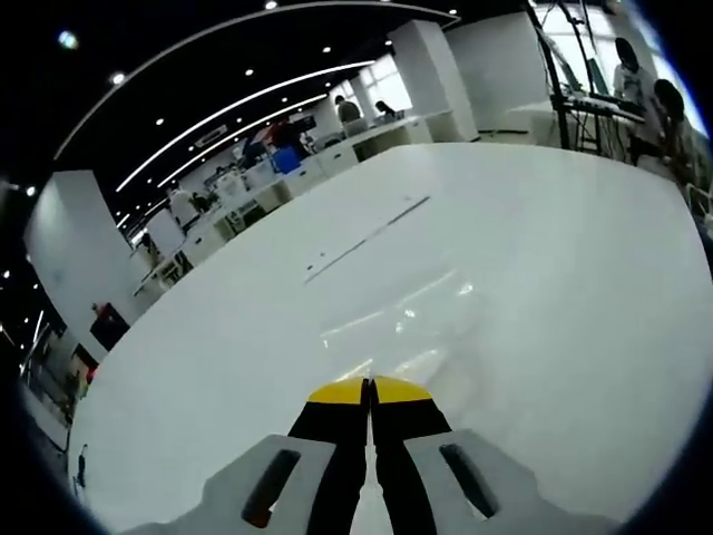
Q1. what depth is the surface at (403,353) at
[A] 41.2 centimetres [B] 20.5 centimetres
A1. [B]

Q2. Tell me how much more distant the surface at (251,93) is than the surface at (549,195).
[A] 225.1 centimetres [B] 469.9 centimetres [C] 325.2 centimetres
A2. [C]

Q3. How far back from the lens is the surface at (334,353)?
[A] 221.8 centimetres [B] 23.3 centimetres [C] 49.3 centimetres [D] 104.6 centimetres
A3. [B]

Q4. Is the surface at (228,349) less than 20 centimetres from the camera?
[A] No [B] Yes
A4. [A]

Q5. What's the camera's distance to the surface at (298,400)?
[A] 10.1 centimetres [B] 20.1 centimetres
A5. [B]

